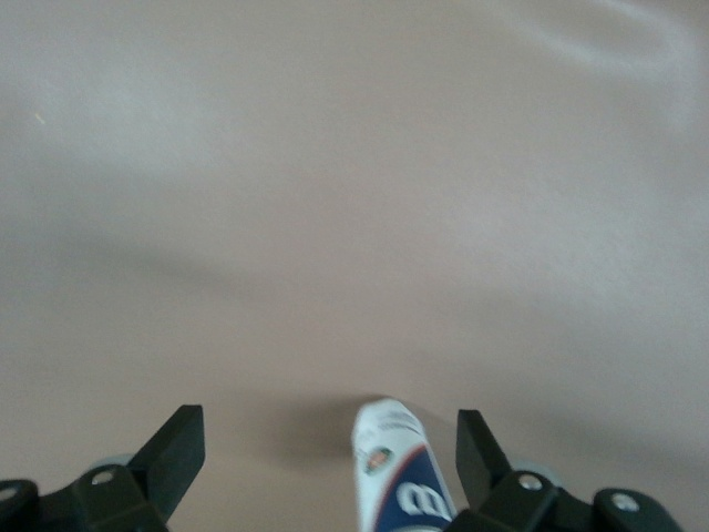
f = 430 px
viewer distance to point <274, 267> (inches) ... 17.7
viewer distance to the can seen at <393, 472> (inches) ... 13.2
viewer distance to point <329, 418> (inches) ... 18.7
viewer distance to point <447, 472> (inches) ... 19.4
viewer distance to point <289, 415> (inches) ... 18.6
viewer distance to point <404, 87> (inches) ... 16.9
